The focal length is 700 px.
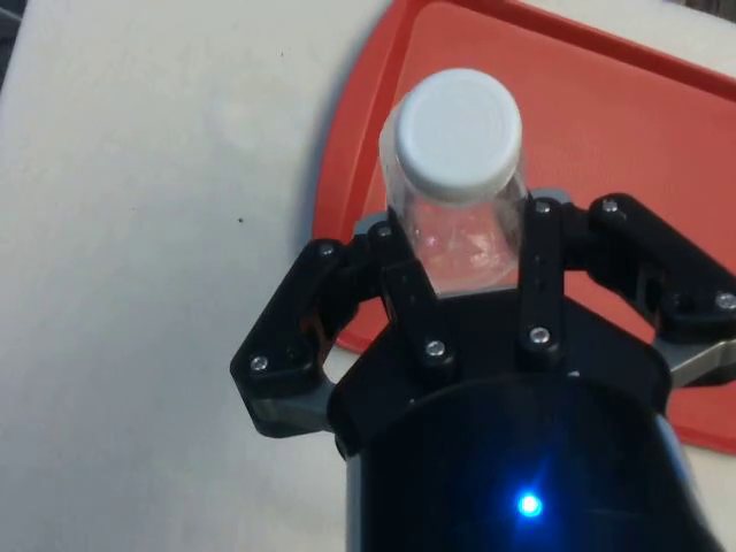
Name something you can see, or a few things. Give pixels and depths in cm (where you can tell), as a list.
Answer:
- white cap (459, 133)
- tray (610, 104): 50.1 cm

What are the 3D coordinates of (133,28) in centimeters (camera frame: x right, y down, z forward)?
(-15.5, -17.1, 46.3)

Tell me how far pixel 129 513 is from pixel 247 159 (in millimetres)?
242

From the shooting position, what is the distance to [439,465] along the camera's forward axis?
0.368 feet

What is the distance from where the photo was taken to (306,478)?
466 mm

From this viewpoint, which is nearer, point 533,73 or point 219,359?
point 219,359

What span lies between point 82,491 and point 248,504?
0.105 metres

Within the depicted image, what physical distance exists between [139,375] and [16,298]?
0.090 meters

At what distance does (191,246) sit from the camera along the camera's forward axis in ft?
1.517

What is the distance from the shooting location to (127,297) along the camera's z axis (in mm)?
456

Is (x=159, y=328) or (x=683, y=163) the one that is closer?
(x=159, y=328)

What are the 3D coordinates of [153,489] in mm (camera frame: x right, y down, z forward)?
(-139, 129, 453)

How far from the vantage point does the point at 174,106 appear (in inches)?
18.29

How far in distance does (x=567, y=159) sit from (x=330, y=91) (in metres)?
0.173

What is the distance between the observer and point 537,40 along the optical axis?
0.498 meters

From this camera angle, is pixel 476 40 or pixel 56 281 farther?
pixel 476 40

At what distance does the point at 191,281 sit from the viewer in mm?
461

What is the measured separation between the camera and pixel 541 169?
493 millimetres
